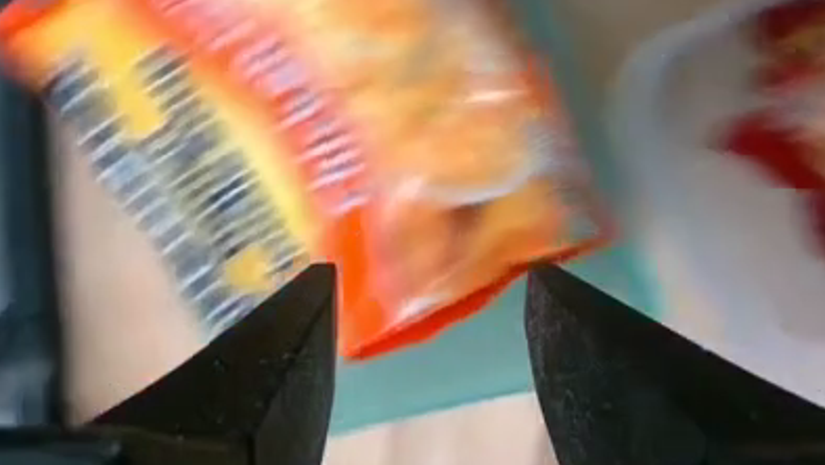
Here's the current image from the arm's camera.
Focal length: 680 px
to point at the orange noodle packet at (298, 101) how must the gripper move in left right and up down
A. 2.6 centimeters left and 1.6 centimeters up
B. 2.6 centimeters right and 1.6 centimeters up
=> A. 2.6 centimeters left and 1.6 centimeters up
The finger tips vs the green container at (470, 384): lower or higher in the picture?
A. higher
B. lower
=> A. higher
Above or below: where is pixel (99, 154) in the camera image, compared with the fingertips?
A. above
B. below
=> A. above
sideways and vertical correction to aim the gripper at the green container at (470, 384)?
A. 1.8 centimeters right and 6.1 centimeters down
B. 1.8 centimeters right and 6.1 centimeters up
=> A. 1.8 centimeters right and 6.1 centimeters down
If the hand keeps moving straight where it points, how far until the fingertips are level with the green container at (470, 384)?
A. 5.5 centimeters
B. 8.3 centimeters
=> A. 5.5 centimeters
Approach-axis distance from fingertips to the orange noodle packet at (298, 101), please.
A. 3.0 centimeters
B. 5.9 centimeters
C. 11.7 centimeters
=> B. 5.9 centimeters
